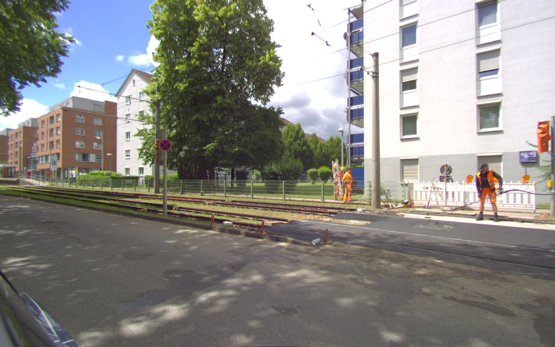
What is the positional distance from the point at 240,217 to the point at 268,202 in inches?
226

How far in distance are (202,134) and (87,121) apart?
181ft

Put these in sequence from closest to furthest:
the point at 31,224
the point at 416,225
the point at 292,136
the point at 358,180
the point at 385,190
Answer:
the point at 416,225 → the point at 31,224 → the point at 385,190 → the point at 358,180 → the point at 292,136

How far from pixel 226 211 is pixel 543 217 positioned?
10764mm

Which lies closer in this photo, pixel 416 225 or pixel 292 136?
pixel 416 225

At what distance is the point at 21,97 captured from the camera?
30891mm

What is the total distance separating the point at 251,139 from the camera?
23.1 meters

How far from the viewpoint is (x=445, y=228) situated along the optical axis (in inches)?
299

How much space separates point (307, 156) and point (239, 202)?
45.4 m

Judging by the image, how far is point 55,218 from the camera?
991 cm

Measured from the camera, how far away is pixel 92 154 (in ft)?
216

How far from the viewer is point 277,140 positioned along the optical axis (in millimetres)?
23874

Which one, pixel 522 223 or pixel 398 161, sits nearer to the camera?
pixel 522 223

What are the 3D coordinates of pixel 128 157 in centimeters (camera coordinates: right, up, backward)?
(-2262, 230, -4520)

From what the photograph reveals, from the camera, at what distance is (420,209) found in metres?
11.2

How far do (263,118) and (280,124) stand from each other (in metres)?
2.85

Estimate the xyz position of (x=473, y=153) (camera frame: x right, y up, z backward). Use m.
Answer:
(10.97, 1.04, -15.80)

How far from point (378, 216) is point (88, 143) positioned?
71.9 metres

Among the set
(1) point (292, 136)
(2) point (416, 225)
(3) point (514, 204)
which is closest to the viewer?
(2) point (416, 225)

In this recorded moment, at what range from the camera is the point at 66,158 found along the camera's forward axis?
61.7 metres

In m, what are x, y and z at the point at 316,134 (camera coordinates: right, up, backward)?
(10.62, 9.10, -71.47)

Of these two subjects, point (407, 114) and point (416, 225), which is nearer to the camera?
point (416, 225)

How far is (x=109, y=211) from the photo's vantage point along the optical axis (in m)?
11.5
